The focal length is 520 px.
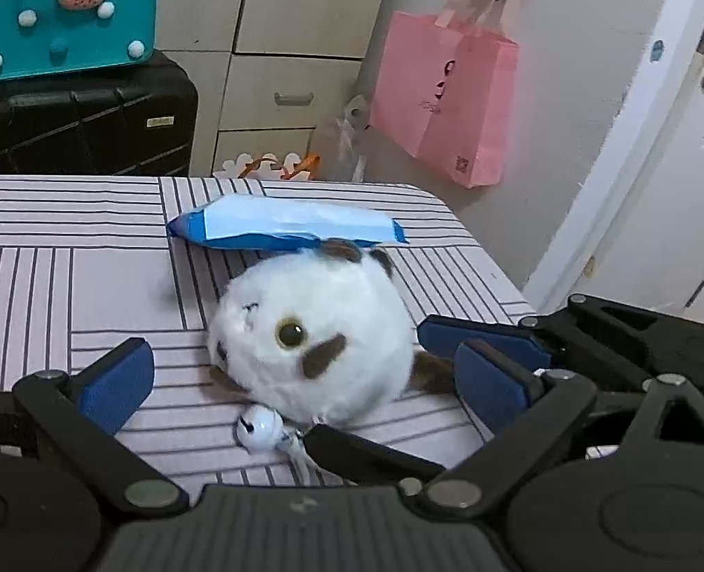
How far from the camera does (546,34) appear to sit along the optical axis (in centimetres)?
75.0

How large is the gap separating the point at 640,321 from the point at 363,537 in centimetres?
17.7

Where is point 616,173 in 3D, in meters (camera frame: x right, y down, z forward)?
(0.446, -0.173, 0.765)

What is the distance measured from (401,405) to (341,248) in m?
0.09

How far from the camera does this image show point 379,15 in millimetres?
1106

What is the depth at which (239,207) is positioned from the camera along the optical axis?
190mm

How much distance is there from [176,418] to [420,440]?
110 mm

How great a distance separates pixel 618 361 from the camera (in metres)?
0.17

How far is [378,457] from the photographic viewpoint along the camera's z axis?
154mm

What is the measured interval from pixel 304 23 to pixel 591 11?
0.62 meters

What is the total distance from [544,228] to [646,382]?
733 millimetres

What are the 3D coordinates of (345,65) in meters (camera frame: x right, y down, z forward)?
(-0.009, -0.525, 1.154)

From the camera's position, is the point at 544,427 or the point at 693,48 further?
the point at 693,48

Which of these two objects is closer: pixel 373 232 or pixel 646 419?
pixel 646 419

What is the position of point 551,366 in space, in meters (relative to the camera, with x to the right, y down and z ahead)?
(0.077, 0.032, 0.188)

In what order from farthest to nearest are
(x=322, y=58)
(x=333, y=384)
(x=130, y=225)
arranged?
(x=322, y=58)
(x=130, y=225)
(x=333, y=384)

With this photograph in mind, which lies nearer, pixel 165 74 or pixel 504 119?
pixel 165 74

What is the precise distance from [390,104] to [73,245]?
2.788ft

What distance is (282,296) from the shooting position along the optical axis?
0.19 metres

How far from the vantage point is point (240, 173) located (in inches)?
46.86

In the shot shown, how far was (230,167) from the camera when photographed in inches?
46.37

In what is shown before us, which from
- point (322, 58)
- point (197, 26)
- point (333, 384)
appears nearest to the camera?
point (333, 384)

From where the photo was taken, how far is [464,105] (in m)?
0.85
